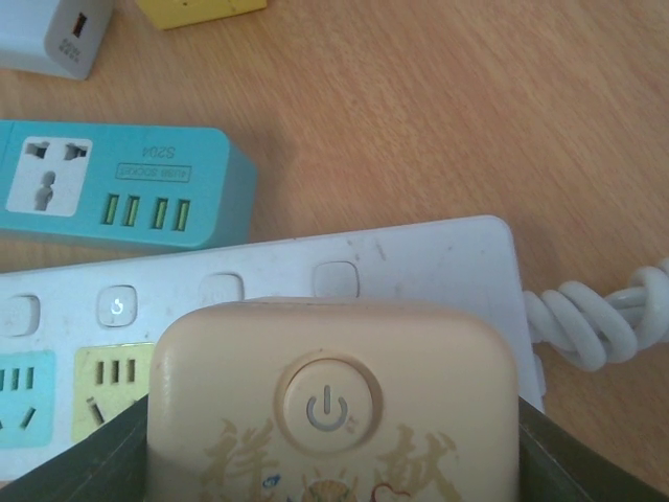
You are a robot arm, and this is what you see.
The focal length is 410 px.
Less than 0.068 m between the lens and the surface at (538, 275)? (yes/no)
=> No.
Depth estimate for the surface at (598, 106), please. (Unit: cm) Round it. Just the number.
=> 17
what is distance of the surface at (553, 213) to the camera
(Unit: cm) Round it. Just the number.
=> 16
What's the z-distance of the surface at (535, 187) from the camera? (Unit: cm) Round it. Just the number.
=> 17
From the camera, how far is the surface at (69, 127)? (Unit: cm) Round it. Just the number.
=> 17
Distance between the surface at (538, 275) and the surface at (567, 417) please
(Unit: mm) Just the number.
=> 53
